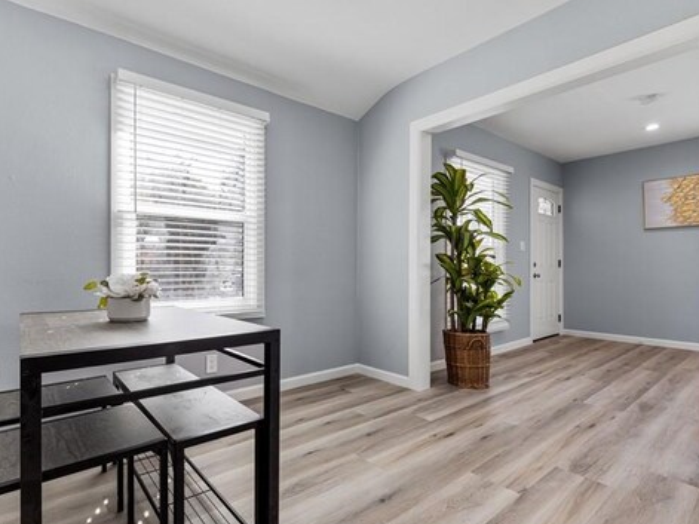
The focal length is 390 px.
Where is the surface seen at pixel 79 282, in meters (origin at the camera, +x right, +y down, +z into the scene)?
(-1.59, 0.12, 2.11)

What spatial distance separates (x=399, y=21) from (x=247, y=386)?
9.03 feet

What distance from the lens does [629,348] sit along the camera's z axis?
532cm

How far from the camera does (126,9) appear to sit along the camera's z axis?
2171 mm

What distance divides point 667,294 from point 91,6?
668 centimetres

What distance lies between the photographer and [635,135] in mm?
5205

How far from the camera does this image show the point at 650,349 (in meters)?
5.26

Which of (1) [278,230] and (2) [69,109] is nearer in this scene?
(2) [69,109]

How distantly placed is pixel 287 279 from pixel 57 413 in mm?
2267

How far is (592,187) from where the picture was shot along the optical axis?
611cm

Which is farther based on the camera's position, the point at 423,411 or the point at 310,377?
the point at 310,377

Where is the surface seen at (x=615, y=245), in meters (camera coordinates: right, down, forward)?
(3.62, -0.21, 5.92)

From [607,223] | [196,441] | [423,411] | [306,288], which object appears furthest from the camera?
[607,223]

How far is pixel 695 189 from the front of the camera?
17.4 feet

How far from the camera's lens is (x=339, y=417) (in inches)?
104

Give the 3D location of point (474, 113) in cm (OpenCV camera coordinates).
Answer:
(86, -106, 295)

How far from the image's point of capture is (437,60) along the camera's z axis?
10.2 ft

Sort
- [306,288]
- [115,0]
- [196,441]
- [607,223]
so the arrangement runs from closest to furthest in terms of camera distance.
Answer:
[196,441] < [115,0] < [306,288] < [607,223]

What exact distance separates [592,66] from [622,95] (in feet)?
6.60

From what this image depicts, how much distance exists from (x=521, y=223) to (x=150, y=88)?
4558 mm

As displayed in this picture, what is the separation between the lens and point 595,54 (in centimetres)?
241

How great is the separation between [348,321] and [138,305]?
2.40 meters

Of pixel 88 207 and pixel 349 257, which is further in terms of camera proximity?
pixel 349 257
